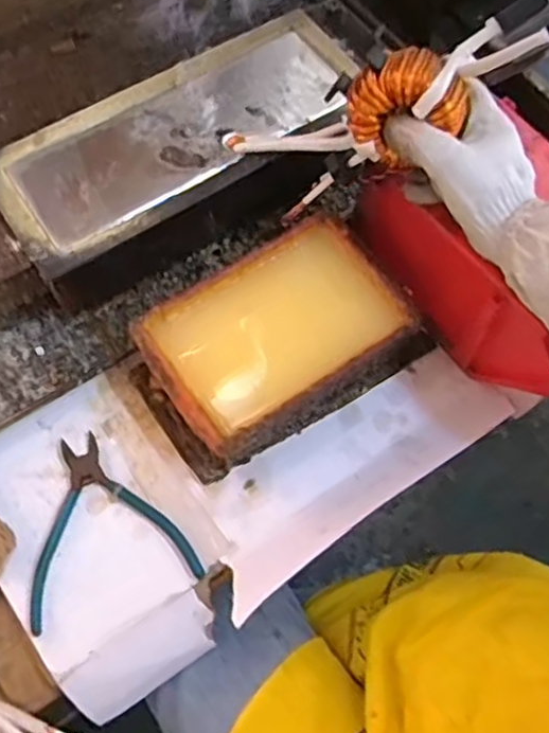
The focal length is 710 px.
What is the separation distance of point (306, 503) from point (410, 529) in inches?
31.37

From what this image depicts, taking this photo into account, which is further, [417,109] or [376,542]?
[376,542]

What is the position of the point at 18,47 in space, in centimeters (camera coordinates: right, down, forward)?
(-27.6, -34.4, 75.4)

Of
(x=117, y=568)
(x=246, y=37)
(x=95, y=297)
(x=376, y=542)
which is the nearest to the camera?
(x=117, y=568)

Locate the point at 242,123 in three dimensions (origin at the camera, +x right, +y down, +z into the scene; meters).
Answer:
(-0.029, -0.216, 0.623)

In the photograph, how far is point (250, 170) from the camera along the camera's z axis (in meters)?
0.594

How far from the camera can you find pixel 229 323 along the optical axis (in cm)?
57.2

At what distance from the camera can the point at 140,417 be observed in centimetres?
59.3

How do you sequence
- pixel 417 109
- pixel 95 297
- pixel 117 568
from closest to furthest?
1. pixel 417 109
2. pixel 117 568
3. pixel 95 297

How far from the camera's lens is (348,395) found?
1.957 feet

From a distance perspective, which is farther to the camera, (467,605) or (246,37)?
(246,37)

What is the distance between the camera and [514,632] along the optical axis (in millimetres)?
499

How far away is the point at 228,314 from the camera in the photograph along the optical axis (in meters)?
0.572

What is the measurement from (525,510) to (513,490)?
0.128 ft

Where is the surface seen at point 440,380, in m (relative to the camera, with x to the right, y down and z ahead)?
(0.142, 0.012, 0.610)

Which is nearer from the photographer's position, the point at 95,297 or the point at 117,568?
the point at 117,568

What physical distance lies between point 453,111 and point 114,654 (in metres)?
0.458

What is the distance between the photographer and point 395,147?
510 millimetres

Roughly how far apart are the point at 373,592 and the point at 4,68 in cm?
64.1

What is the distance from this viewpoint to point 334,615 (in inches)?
23.87

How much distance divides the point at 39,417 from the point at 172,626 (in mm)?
198

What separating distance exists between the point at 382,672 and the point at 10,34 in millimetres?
731

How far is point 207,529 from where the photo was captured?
0.554 meters
